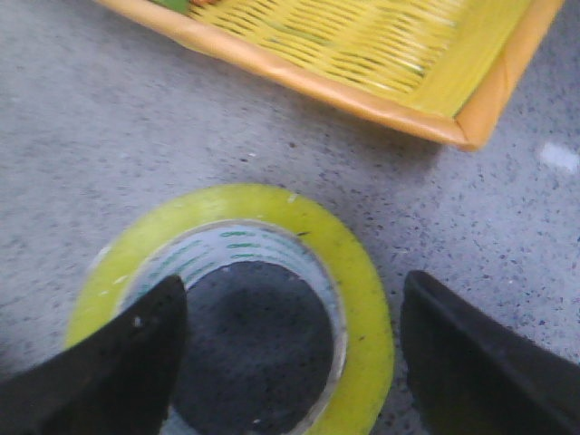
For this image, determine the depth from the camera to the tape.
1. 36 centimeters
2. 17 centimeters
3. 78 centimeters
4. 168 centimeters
2
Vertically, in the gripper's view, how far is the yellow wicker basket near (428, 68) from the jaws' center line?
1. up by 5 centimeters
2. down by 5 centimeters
1
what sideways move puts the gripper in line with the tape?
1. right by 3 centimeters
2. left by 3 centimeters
2
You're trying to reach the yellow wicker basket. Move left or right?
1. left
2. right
2
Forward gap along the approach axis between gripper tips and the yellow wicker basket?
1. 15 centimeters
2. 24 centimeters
1
